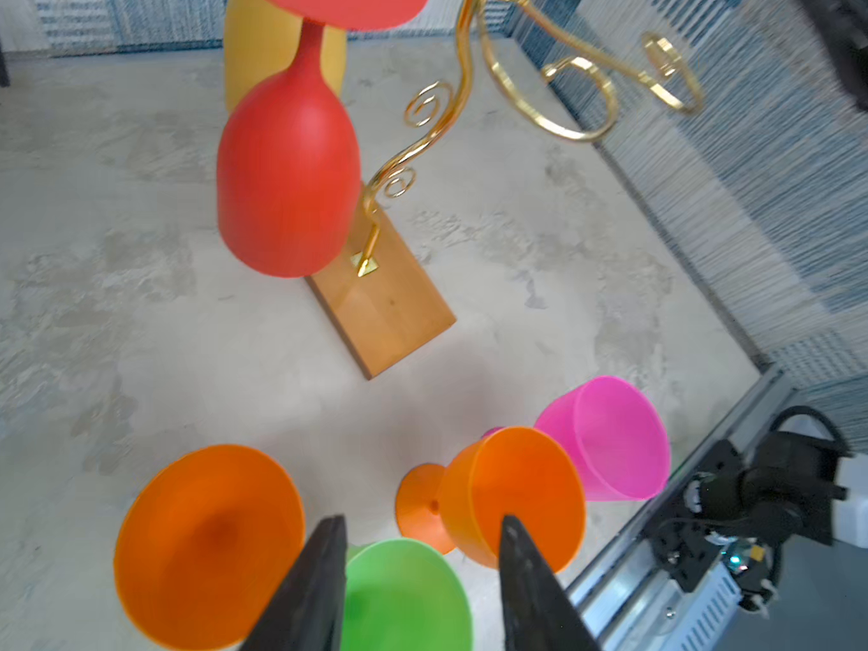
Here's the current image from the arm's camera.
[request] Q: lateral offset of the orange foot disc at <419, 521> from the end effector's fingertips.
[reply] 0.4 centimetres right
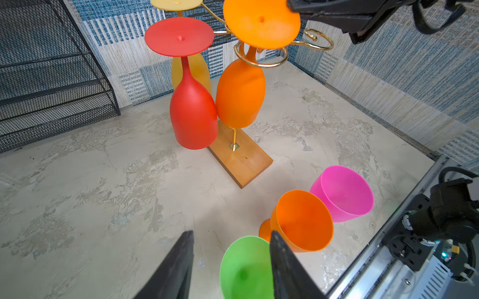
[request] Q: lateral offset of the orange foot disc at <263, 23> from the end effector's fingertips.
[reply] 3.5 centimetres right
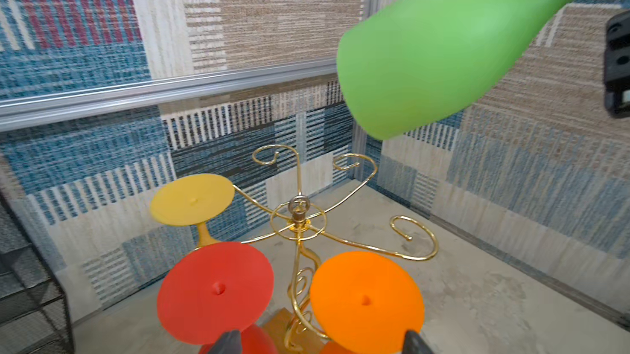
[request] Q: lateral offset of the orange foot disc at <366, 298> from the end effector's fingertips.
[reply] 3.5 centimetres right
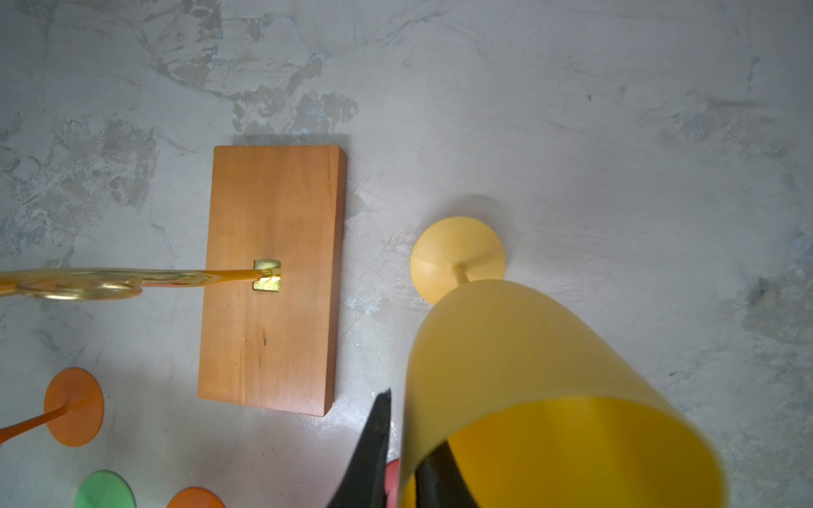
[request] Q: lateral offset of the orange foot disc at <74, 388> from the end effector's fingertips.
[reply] 34.0 centimetres left
